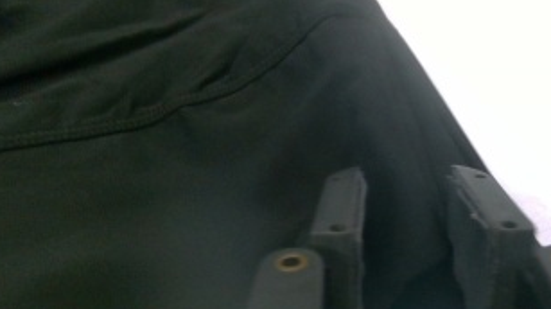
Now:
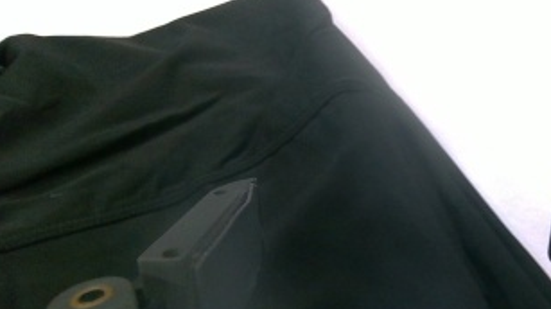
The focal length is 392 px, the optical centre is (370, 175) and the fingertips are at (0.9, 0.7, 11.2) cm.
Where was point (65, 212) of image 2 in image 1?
[30, 123]
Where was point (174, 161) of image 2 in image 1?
[151, 80]
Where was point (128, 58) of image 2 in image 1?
out of view
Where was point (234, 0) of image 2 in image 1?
out of view
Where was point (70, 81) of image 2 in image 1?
out of view
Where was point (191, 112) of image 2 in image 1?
[171, 27]
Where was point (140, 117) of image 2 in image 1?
[115, 28]
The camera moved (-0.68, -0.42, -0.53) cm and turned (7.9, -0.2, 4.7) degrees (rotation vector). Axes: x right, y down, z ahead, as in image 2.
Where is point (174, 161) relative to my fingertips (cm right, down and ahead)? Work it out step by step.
Same point in image 1: (151, 80)
Lens distortion: small
Without the rotation = (151, 80) rotated by (-7.9, 0.2, -4.7) degrees = (152, 153)
Shift in x = 152 − 174 = -22 px
Pixels from centre = 152 − 370 = -218 px
Depth = (focal length × move right − pixels from centre × move ahead) ÷ shift = (392 × (-0.68) − (-218) × (-0.53)) ÷ (-22) = (-266.56 − 115.54) ÷ (-22) = -382.1 ÷ (-22) = 17.4 cm
Right of the camera = (x − centre x) × depth ÷ focal length = (174 − 370) × 17.4 ÷ 392 = -8.7 cm
Down from the camera = (y − centre y) × depth ÷ focal length = (161 − 175) × 17.4 ÷ 392 = -0.6 cm
Offset = (right, down, depth) − fingertips = (-8.7, -0.6, 17.4) − (0.9, 0.7, 11.2) = (-9.6, -1.3, 6.2) cm
Is that point where the fingertips would close? no
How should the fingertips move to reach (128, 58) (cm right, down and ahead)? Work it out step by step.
Same point in image 1: out of view, so can't triangulate
Depth by eye ≈ 22.1 cm
Right of the camera ≈ -13.8 cm
Down from the camera ≈ -6.7 cm
Offset = (right, down, depth) − fingertips = (-13.8, -6.7, 22.1) − (0.9, 0.7, 11.2) = (-14.7, -7.4, 10.9) cm
Is that point where the fingertips would close? no
